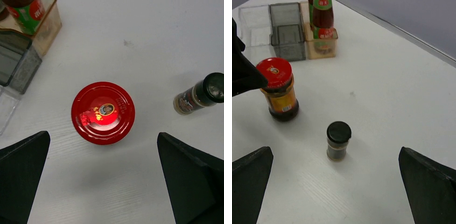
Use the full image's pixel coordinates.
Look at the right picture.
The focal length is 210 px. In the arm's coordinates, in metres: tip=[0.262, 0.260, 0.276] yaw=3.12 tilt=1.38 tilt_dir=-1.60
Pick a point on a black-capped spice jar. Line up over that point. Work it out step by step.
Black-capped spice jar: at (338, 140)
Spot straight below the gripper: (330, 207)
Gap right in the picture ≈ 0.012 m
Gap up in the picture ≈ 0.088 m
Picture right, in the arm's axes = (cos(yaw), sin(yaw)) = (cos(3.12), sin(3.12)) = (-1.000, 0.022)
Picture up, in the arm's axes = (-sin(yaw), cos(yaw)) = (-0.022, -1.000)
Move = gap right × picture right + gap up × picture up = 0.012 × (-1.000, 0.022) + 0.088 × (-0.022, -1.000) = (-0.014, -0.088) m
Target = tip + move = (0.262, 0.260) + (-0.014, -0.088) = (0.248, 0.172) m
Length of the move = √((-0.014)² + (-0.088)²) = 0.089 m
Already lined up (within 0.02 m)? 0.089 ≥ 0.02, so no
